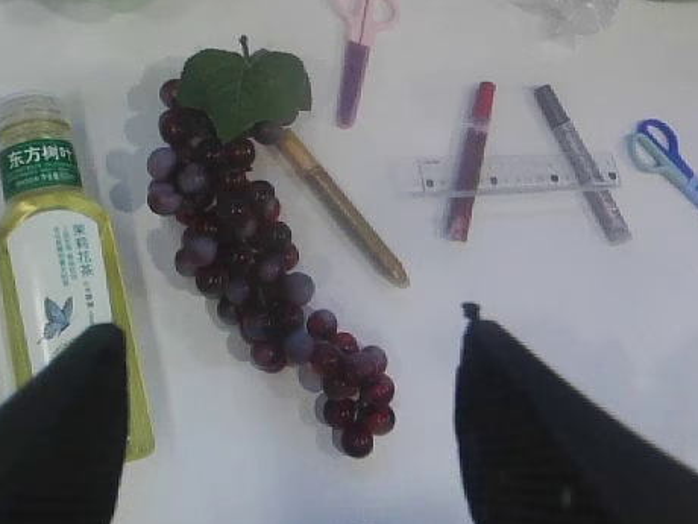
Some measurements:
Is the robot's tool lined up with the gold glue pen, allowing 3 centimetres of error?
no

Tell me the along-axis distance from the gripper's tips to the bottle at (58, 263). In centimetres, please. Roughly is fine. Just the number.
23

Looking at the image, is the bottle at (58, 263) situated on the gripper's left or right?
left

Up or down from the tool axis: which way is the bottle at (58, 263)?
down

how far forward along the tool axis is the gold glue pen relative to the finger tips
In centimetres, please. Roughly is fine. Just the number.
36

